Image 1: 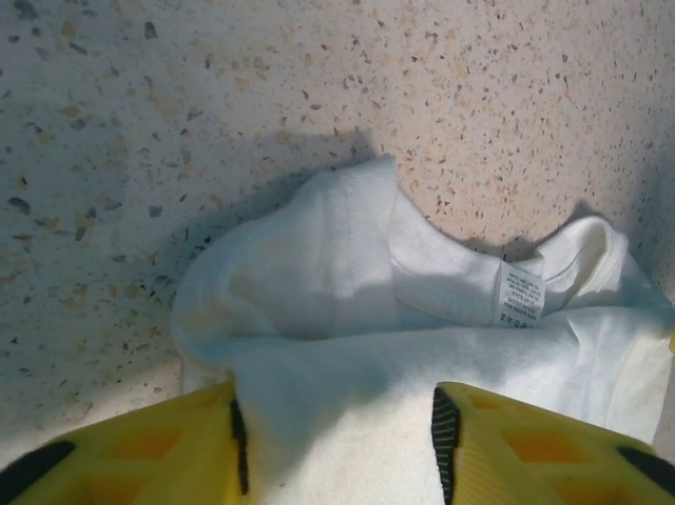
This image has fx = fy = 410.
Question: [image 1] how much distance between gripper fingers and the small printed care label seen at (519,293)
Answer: 10.4 centimeters

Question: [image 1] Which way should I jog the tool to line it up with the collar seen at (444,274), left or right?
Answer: right

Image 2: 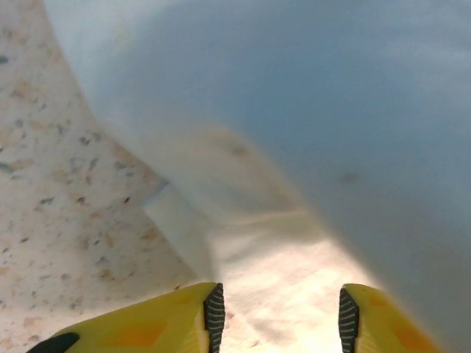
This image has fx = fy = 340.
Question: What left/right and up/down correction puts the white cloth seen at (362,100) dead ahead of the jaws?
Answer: right: 2.5 centimeters, up: 4.6 centimeters

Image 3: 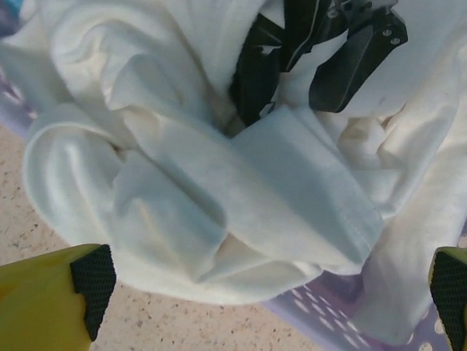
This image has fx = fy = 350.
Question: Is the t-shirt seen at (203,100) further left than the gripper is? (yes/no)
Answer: yes

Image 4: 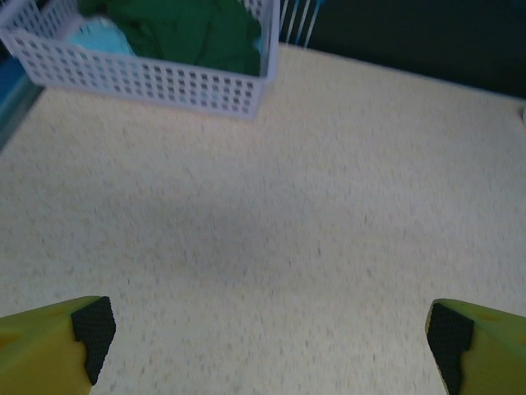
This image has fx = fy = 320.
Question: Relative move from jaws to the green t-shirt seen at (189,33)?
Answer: left: 11.1 centimeters, up: 7.5 centimeters, forward: 42.5 centimeters

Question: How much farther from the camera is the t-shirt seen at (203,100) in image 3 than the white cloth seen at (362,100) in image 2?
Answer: 3.1 centimeters

